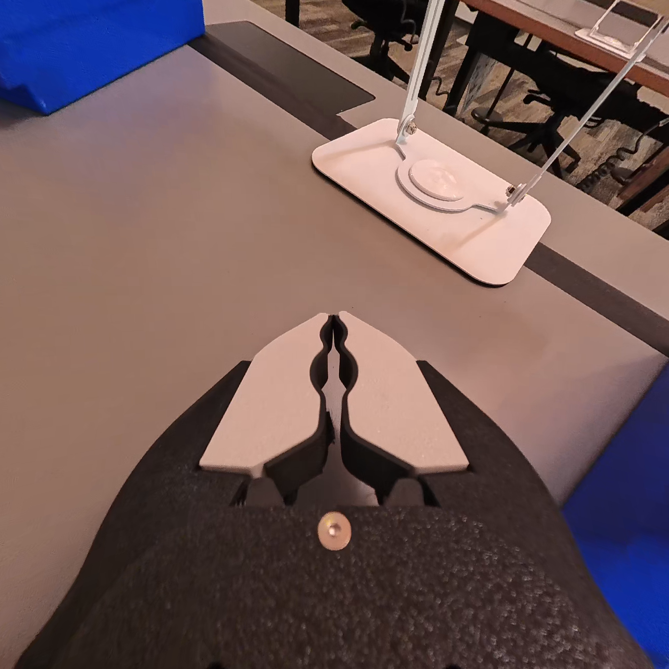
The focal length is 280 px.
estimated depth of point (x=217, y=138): 27 cm
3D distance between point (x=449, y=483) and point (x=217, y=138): 34 cm
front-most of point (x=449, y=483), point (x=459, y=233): point (x=449, y=483)
